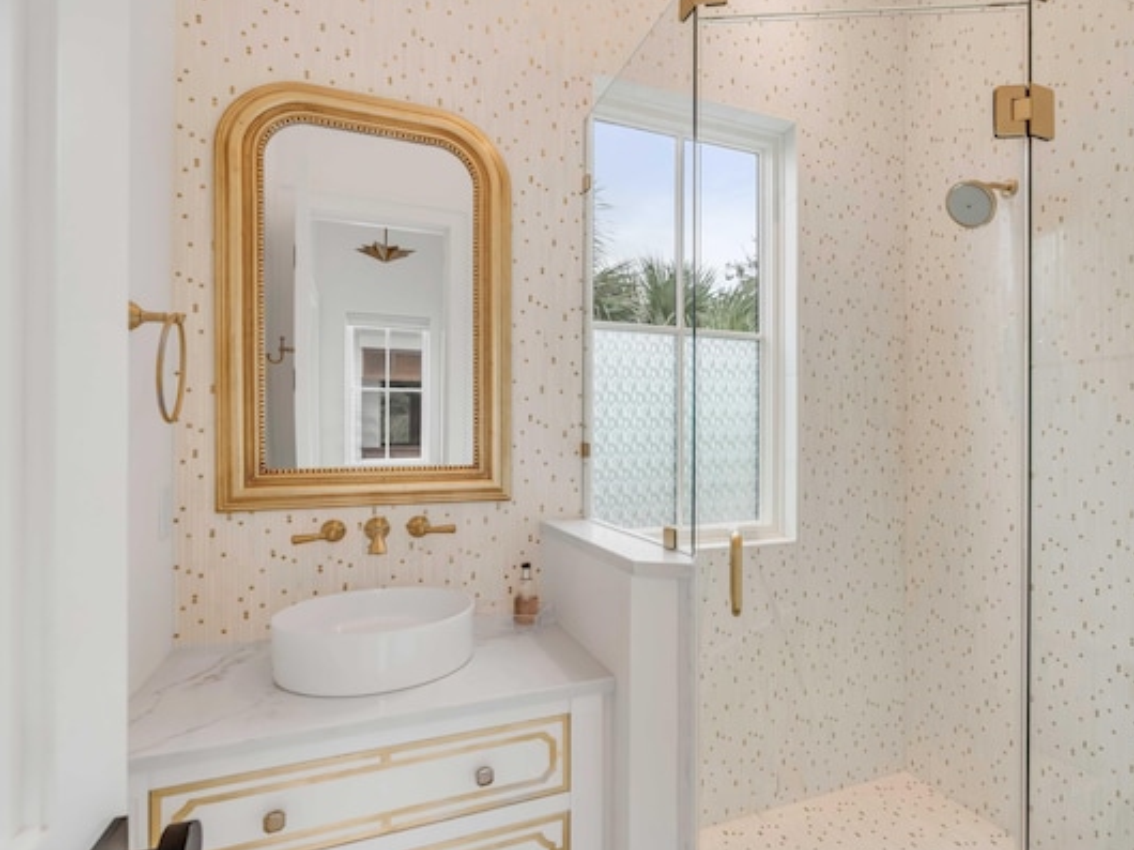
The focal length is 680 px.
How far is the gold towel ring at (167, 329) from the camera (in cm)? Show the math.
Opposite edges: (165, 311), (165, 423)
Real size ≈ 19.2 cm
Size in the image = 423 − 311 = 112 px
Depth = focal length × real size / size in the image = 680 × 19.2 / 112 = 116.6 cm
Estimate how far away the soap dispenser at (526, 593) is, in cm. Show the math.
Opposite edges: (526, 561), (526, 625)
Real size ≈ 17.5 cm
Size in the image = 625 − 561 = 64 px
Depth = focal length × real size / size in the image = 680 × 17.5 / 64 = 185.9 cm
